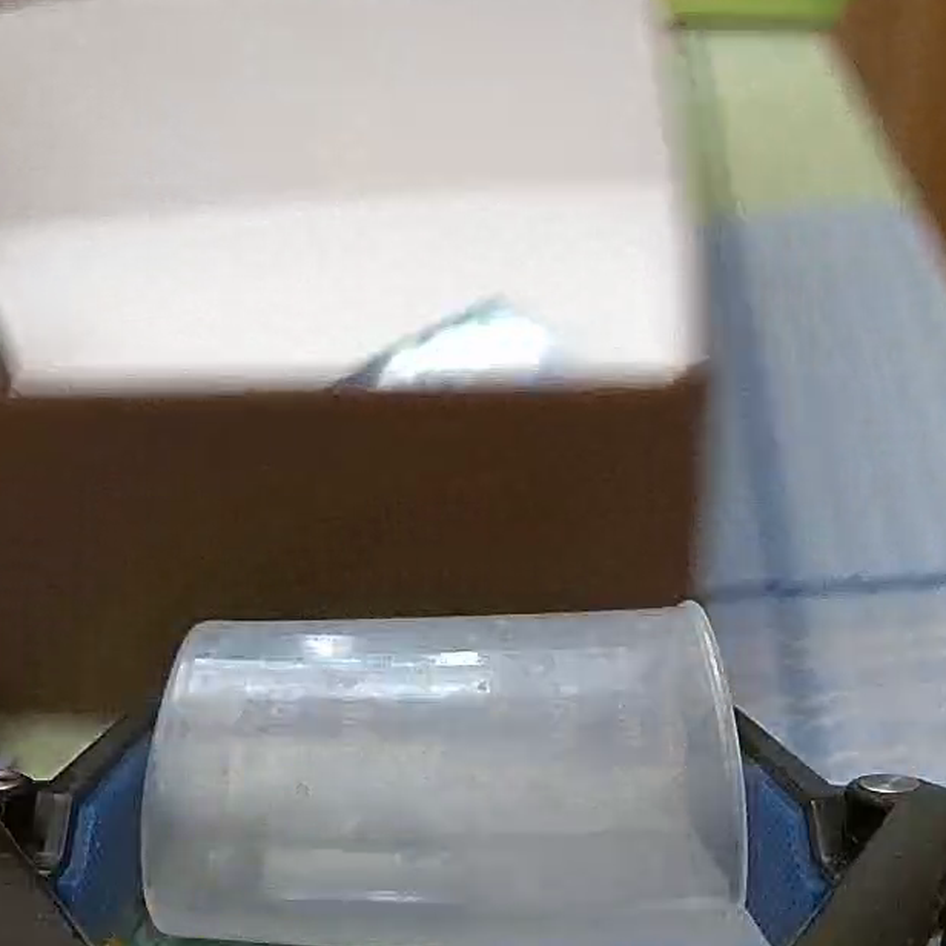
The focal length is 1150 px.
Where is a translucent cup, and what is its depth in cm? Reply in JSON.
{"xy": [450, 782], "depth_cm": 11.5}
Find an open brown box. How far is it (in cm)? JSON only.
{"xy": [74, 498], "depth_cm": 22.2}
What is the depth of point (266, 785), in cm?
11.4
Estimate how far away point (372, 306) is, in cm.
39.9
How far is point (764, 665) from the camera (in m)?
0.28
